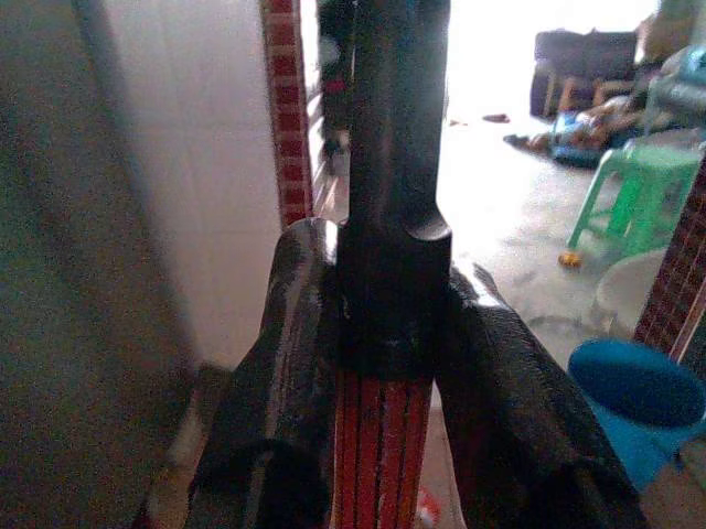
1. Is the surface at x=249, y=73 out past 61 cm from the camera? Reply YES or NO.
YES
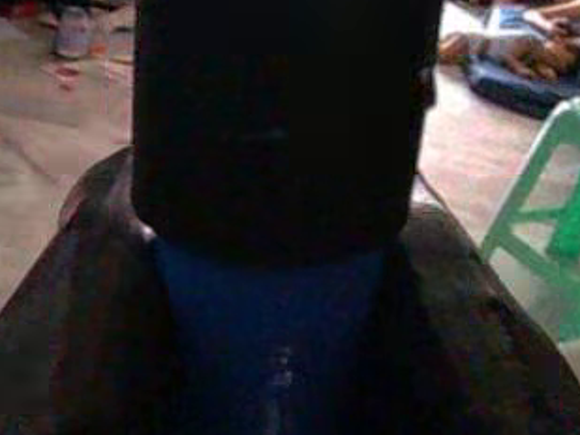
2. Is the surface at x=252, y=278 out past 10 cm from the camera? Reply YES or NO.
NO
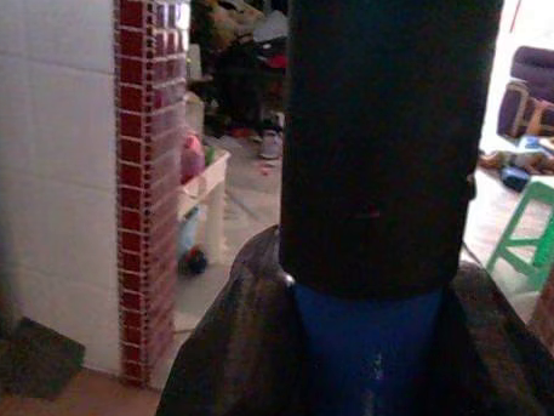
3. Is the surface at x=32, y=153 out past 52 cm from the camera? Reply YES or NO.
YES
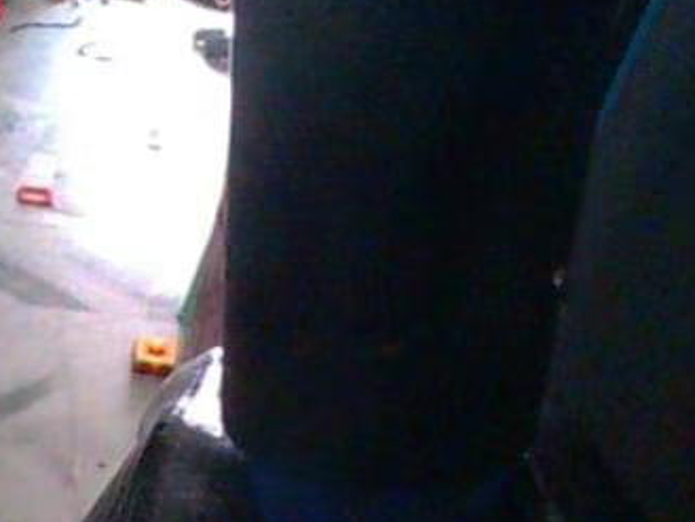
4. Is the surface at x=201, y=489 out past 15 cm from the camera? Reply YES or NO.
NO
